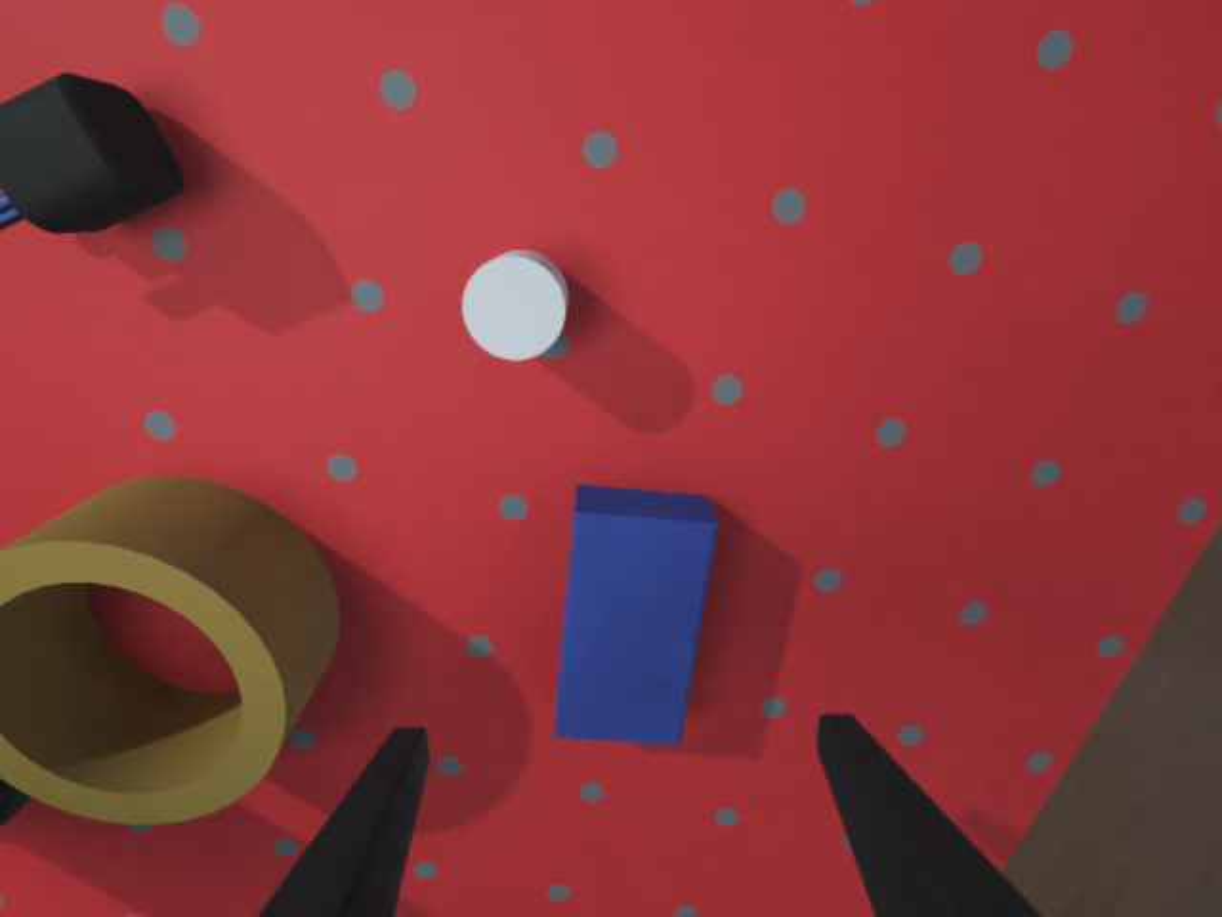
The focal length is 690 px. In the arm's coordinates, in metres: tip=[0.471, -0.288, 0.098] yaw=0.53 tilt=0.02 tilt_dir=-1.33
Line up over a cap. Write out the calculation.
Cap: at (516, 304)
Where the gripper would land: (607, 483)
Offset right in the picture ≈ -0.025 m
Offset up in the picture ≈ 0.064 m
Picture right, in the arm's axes = (cos(yaw), sin(yaw)) = (cos(0.53), sin(0.53)) = (0.863, 0.506)
Picture up, in the arm's axes = (-sin(yaw), cos(yaw)) = (-0.506, 0.863)
Move = offset right × picture right + offset up × picture up = -0.025 × (0.863, 0.506) + 0.064 × (-0.506, 0.863) = (-0.054, 0.043) m
New position = tip + move = (0.471, -0.288) + (-0.054, 0.043) = (0.417, -0.245) m
Distance to move = √((-0.054)² + 0.043²) = 0.069 m
Lined up to begin with (within 0.02 m)? 0.069 ≥ 0.02, so no
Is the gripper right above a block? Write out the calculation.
Block: at (632, 614)
Where the gripper would land: (607, 483)
Offset right in the picture ≈ 0.008 m
Offset up in the picture ≈ -0.036 m
Picture right, in the arm's axes = (cos(yaw), sin(yaw)) = (cos(0.53), sin(0.53)) = (0.863, 0.506)
Picture up, in the arm's axes = (-sin(yaw), cos(yaw)) = (-0.506, 0.863)
Move = offset right × picture right + offset up × picture up = 0.008 × (0.863, 0.506) + (-0.036) × (-0.506, 0.863) = (0.025, -0.027) m
New position = tip + move = (0.471, -0.288) + (0.025, -0.027) = (0.496, -0.315) m
Distance to move = √(0.025² + (-0.027)²) = 0.037 m
Lined up (within 0.02 m)? 0.037 ≥ 0.02, so no
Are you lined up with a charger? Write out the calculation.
Charger: at (81, 157)
Where the gripper would land: (607, 483)
Offset right in the picture ≈ -0.127 m
Offset up in the picture ≈ 0.101 m
Picture right, in the arm's axes = (cos(yaw), sin(yaw)) = (cos(0.53), sin(0.53)) = (0.863, 0.506)
Picture up, in the arm's axes = (-sin(yaw), cos(yaw)) = (-0.506, 0.863)
Move = offset right × picture right + offset up × picture up = -0.127 × (0.863, 0.506) + 0.101 × (-0.506, 0.863) = (-0.161, 0.023) m
New position = tip + move = (0.471, -0.288) + (-0.161, 0.023) = (0.310, -0.265) m
Distance to move = √((-0.161)² + 0.023²) = 0.163 m
Lined up (within 0.02 m)? 0.163 ≥ 0.02, so no
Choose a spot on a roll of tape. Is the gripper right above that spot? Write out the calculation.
Roll of tape: at (132, 719)
Where the gripper would land: (607, 483)
Offset right in the picture ≈ -0.167 m
Offset up in the picture ≈ -0.077 m
Picture right, in the arm's axes = (cos(yaw), sin(yaw)) = (cos(0.53), sin(0.53)) = (0.863, 0.506)
Picture up, in the arm's axes = (-sin(yaw), cos(yaw)) = (-0.506, 0.863)
Move = offset right × picture right + offset up × picture up = -0.167 × (0.863, 0.506) + (-0.077) × (-0.506, 0.863) = (-0.105, -0.151) m
New position = tip + move = (0.471, -0.288) + (-0.105, -0.151) = (0.366, -0.439) m
Distance to move = √((-0.105)² + (-0.151)²) = 0.184 m
Lined up (within 0.02 m)? 0.184 ≥ 0.02, so no
